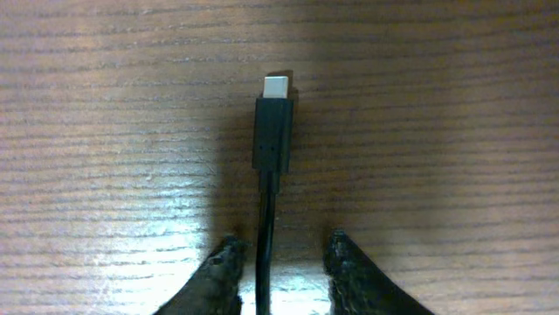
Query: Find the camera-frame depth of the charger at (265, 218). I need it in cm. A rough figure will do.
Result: 9
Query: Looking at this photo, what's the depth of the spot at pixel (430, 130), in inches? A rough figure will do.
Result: 4
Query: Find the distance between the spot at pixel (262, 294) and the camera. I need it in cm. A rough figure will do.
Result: 9
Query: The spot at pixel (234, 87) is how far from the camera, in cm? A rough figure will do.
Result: 9
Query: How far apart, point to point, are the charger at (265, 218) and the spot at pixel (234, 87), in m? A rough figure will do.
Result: 0.04
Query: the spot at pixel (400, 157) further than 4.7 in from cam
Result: No
